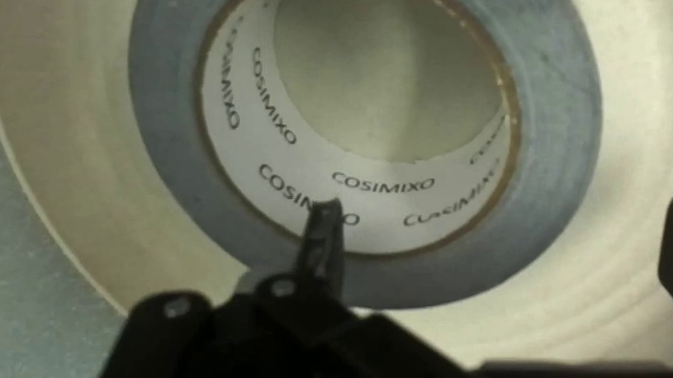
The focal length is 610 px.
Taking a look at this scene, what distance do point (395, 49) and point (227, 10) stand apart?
2.47 inches

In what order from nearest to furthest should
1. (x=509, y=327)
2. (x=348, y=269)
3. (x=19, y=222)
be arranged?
(x=348, y=269) < (x=509, y=327) < (x=19, y=222)

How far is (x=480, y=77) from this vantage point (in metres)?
0.190

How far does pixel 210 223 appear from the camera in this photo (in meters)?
0.184

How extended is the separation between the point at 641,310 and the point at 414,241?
0.096 m

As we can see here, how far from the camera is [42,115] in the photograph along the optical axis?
0.224 metres

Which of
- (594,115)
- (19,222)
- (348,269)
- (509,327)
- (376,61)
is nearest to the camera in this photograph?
(594,115)

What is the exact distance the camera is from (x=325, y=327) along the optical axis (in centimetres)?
10.2

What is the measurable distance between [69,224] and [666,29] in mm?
218

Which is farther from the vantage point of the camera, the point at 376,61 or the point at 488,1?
the point at 376,61

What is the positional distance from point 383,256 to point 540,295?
0.292 feet

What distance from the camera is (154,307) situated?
111mm

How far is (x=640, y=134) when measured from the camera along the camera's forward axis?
0.188 m

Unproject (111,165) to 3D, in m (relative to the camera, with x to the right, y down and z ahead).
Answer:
(-0.086, -0.009, 0.241)

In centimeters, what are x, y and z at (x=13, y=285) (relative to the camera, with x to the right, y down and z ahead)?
(-15.6, 4.6, 31.1)

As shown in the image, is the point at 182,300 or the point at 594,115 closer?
the point at 182,300

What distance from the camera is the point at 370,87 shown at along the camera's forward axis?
20.4 centimetres

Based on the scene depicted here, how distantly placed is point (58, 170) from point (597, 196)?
0.195m

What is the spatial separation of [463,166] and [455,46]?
39mm

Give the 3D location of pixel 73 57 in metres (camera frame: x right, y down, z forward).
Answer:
(-0.092, -0.046, 0.217)

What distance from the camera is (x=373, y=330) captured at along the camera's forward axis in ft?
0.317

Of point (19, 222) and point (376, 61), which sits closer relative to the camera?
point (376, 61)

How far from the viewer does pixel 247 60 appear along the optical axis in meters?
0.190
